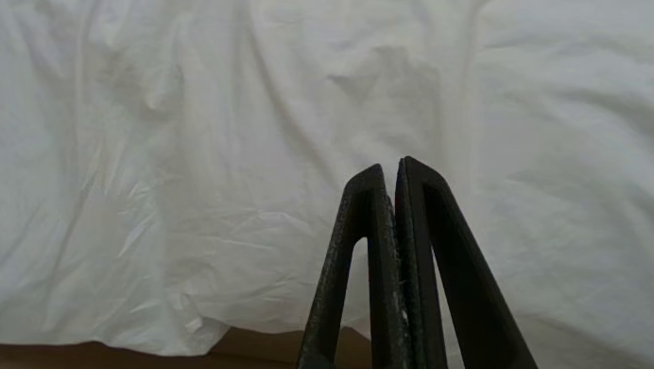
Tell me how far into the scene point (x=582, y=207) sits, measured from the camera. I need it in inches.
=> roughly 19.2 in
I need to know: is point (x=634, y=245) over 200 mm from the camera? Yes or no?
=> yes
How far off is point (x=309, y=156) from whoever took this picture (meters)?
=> roughly 0.508 m
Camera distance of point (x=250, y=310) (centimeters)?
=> roughly 56.8 cm
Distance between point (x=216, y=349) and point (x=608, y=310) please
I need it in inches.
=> roughly 23.0 in
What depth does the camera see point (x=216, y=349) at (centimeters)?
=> roughly 90.7 cm
